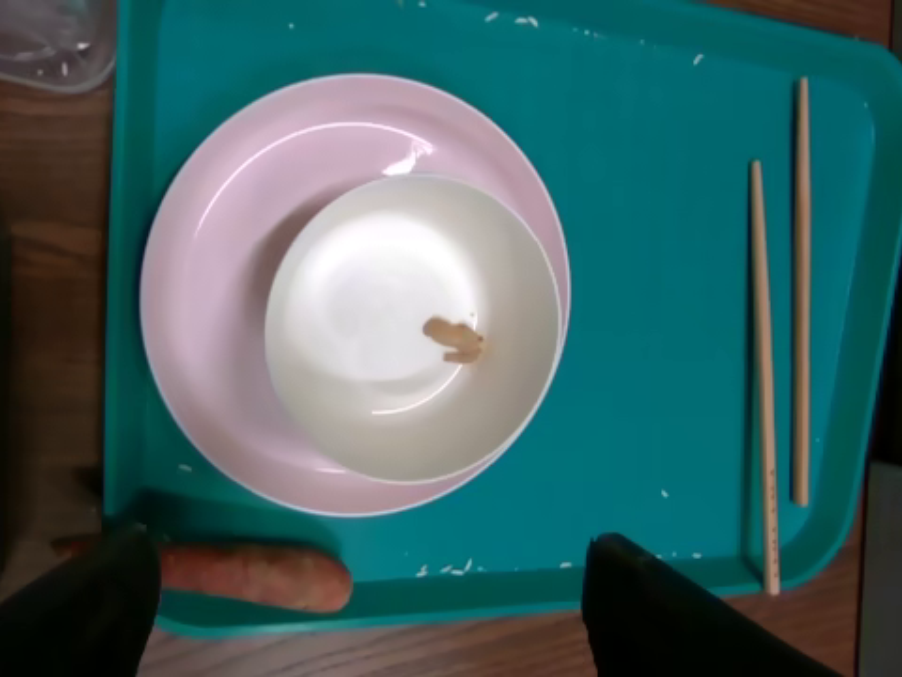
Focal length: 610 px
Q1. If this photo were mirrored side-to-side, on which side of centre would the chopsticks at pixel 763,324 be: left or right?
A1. left

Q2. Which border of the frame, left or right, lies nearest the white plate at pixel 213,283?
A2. left

